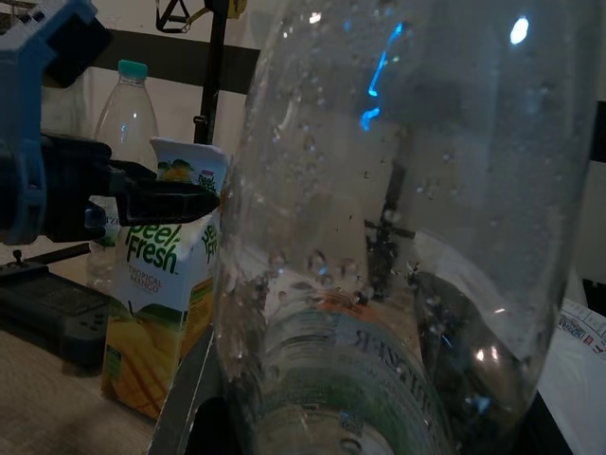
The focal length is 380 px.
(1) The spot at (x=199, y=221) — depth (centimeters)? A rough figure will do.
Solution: 29 cm
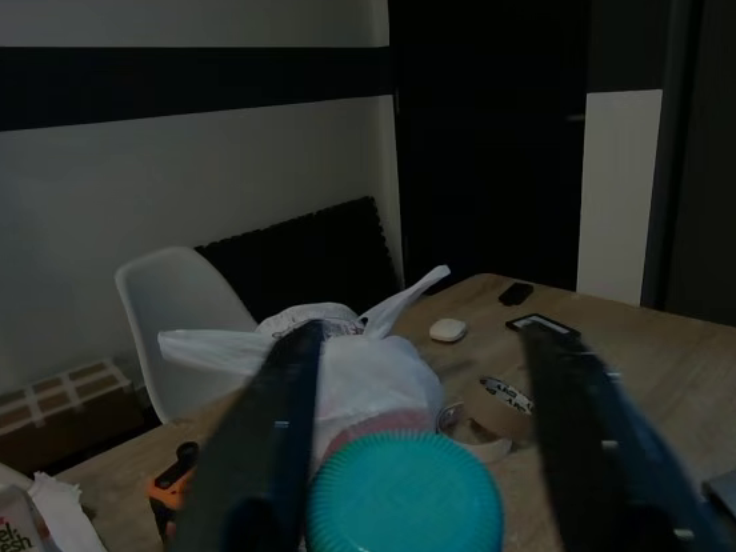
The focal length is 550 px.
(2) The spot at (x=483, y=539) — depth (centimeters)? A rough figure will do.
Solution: 7 cm
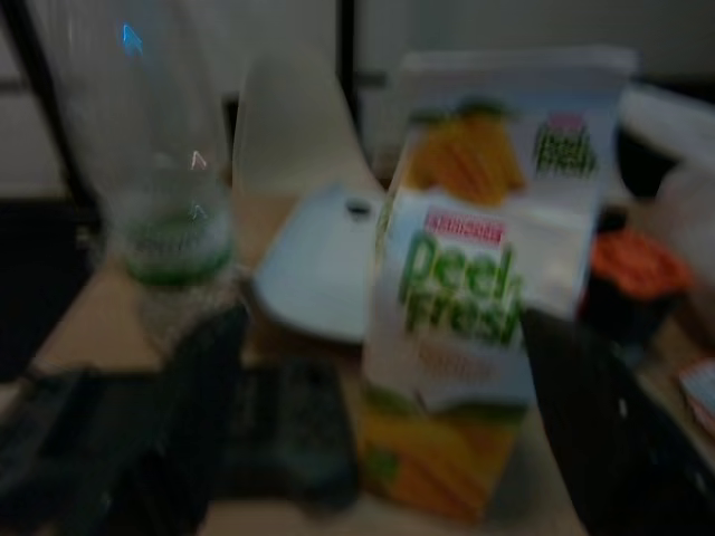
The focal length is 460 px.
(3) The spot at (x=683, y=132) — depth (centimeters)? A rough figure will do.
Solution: 36 cm
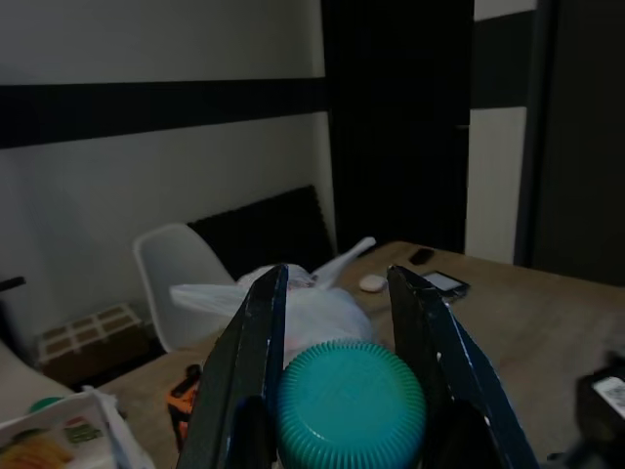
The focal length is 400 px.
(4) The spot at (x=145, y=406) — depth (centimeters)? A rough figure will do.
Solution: 55 cm
